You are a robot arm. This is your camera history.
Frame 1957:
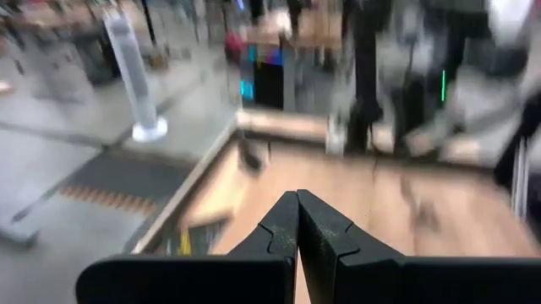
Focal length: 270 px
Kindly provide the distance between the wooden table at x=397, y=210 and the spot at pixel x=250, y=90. 2.35 m
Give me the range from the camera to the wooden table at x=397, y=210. 0.62 m
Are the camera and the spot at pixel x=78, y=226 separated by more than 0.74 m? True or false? True
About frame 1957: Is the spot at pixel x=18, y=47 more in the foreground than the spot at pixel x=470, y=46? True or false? False
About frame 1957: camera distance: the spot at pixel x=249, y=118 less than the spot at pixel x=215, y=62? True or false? True
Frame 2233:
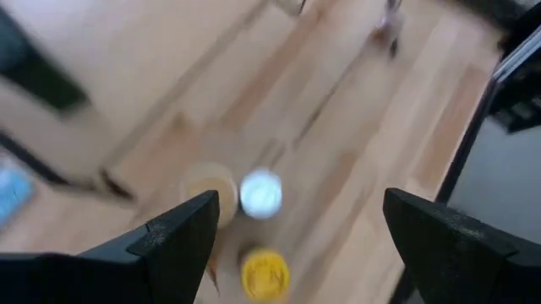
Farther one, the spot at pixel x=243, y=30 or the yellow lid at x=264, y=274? The spot at pixel x=243, y=30
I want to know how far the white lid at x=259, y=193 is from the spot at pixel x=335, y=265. 0.19 m
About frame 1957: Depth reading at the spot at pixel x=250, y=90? 2.78 m
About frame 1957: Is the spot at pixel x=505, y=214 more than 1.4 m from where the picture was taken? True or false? False
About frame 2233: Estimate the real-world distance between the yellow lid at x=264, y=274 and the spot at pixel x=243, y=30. 0.36 m
